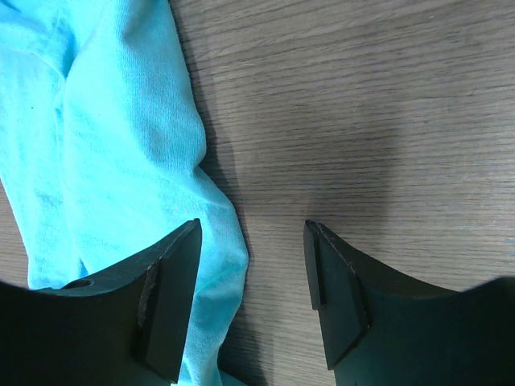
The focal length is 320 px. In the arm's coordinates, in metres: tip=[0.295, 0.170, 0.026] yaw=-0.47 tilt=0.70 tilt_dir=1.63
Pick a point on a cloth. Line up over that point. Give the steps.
Cloth: pixel (102, 137)
Spot straight below the gripper: (263, 221)
Error right in the picture: about -0.076 m
Error up in the picture: about 0.042 m
Picture right, in the arm's axes = (cos(yaw), sin(yaw)) = (cos(-0.47), sin(-0.47)) = (0.892, -0.453)
Picture up, in the arm's axes = (-sin(yaw), cos(yaw)) = (0.453, 0.892)
Move = error right * picture right + error up * picture up = -0.076 * (0.892, -0.453) + 0.042 * (0.453, 0.892) = (-0.049, 0.072) m
Goal = tip + move = (0.295, 0.170) + (-0.049, 0.072) = (0.246, 0.242) m
Length of the move = sqrt((-0.049)^2 + 0.072^2) = 0.087 m
Lined up already (within 0.02 m)? 0.087 >= 0.02, so no
